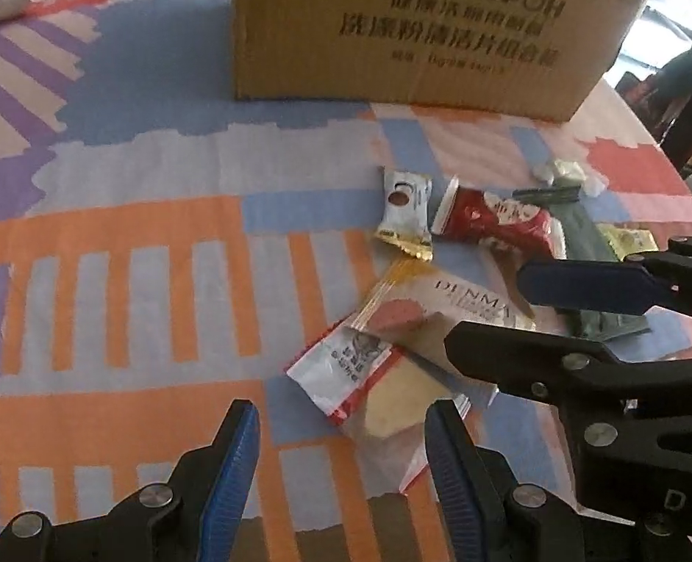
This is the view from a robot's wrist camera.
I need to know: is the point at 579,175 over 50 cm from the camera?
no
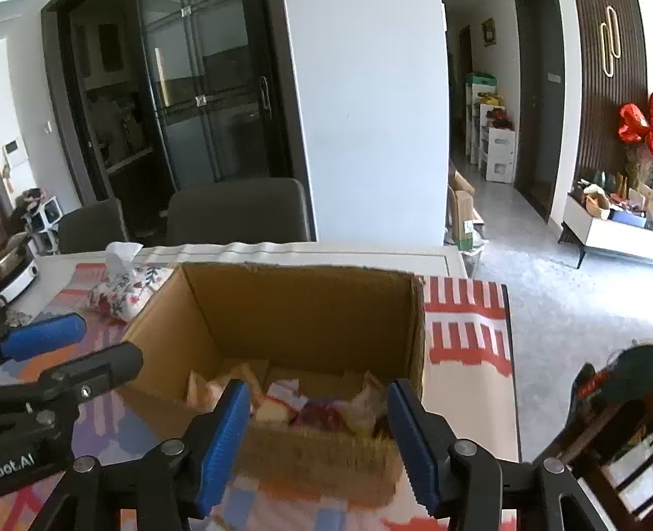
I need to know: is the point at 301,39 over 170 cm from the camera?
no
